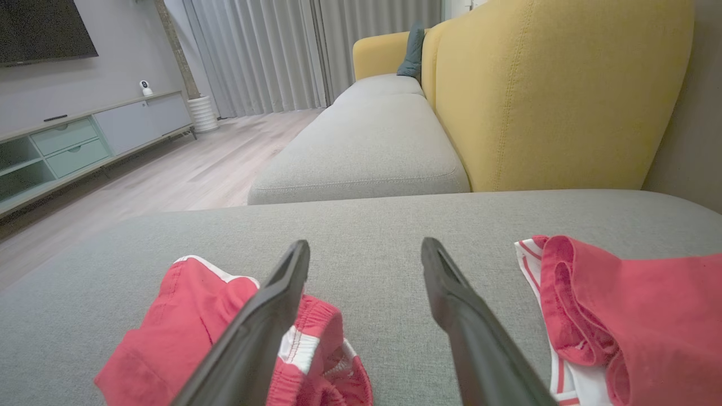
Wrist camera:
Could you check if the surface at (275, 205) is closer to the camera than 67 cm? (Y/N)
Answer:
Y
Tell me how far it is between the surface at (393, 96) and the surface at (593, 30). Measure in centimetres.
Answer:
roughly 110.0 cm
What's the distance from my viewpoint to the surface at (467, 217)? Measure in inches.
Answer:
It's roughly 15.0 in from the lens.
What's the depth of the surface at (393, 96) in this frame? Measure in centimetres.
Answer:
Somewhere near 142.0 cm.
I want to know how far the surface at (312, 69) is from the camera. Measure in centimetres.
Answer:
Approximately 346.3 cm.
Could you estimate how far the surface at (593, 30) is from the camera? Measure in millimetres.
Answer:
I'd say 399 mm.
